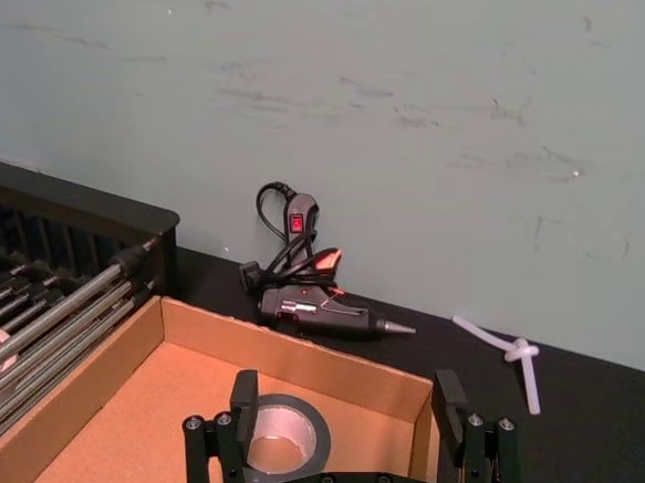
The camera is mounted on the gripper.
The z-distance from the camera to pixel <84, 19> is 14.0 inches.
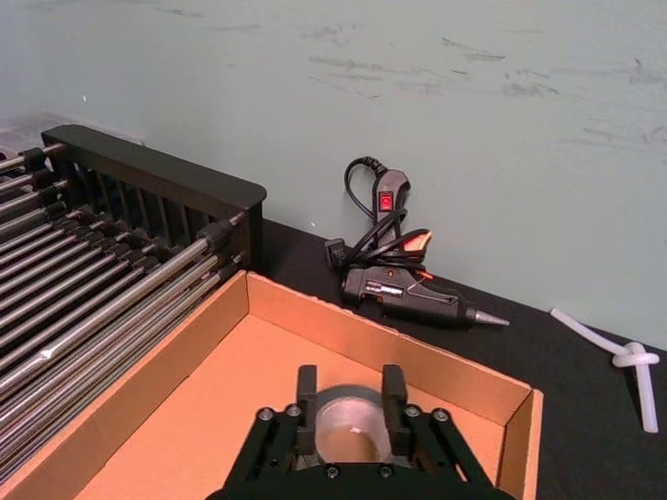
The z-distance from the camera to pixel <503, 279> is 13.2 inches.
